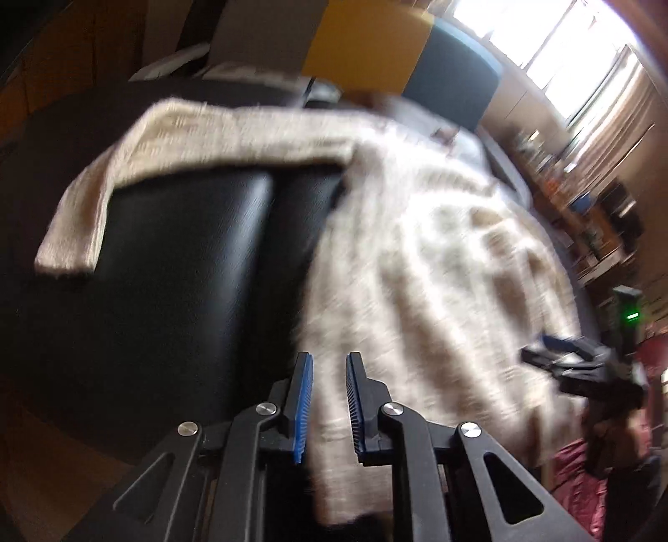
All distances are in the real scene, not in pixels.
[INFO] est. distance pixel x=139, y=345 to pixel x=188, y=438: 11.3 cm.
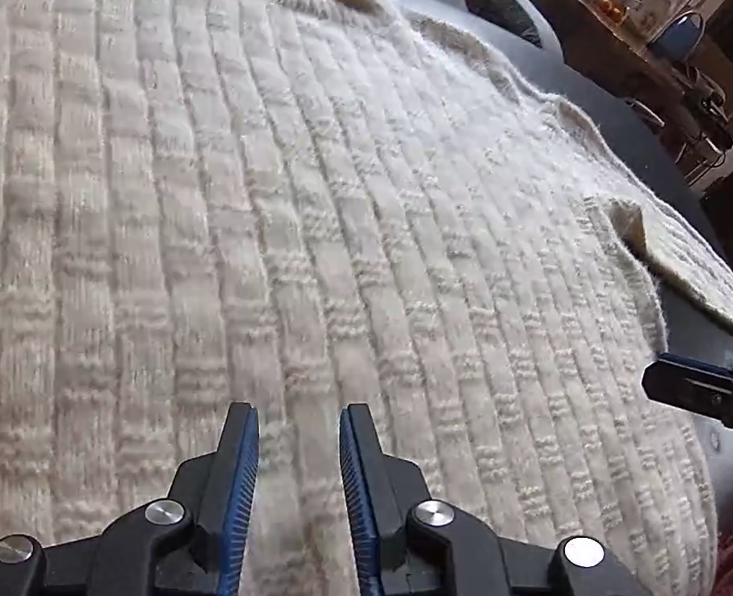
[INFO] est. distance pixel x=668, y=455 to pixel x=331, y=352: 21.0 cm.
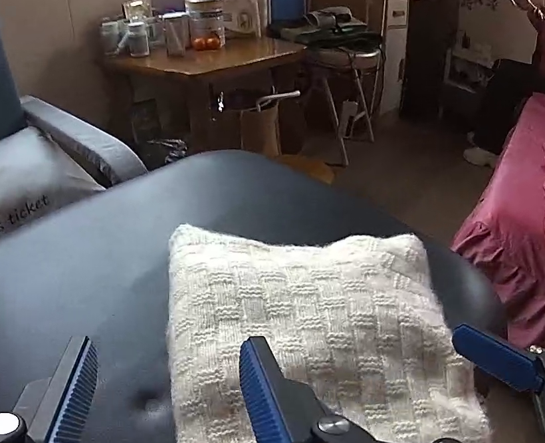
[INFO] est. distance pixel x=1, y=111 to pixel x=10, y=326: 73.5 cm.
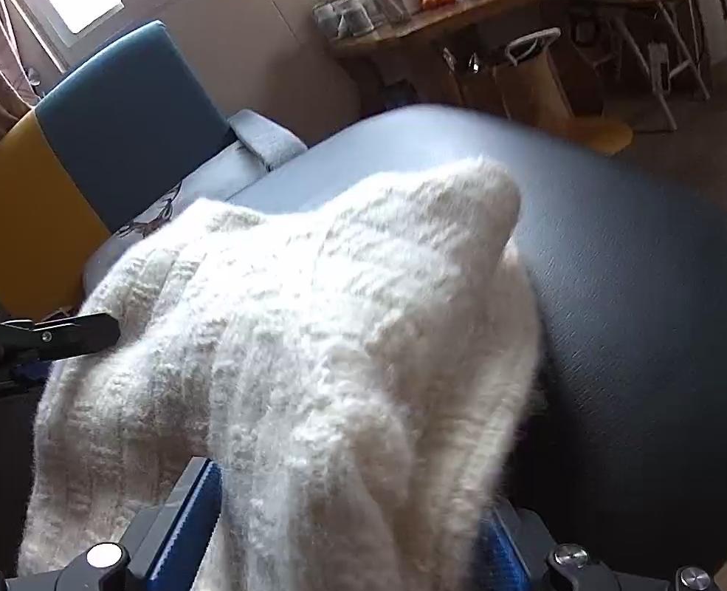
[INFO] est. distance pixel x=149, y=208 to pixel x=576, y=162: 87.3 cm.
